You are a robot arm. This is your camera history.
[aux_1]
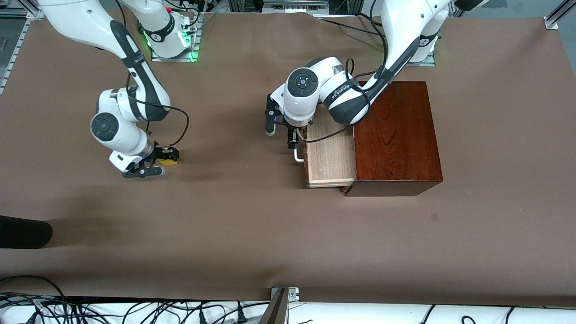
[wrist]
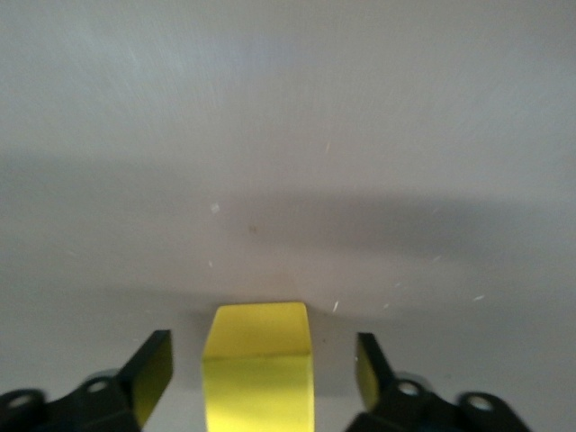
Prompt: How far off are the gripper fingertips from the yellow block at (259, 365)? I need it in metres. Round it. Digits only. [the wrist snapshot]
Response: 0.02

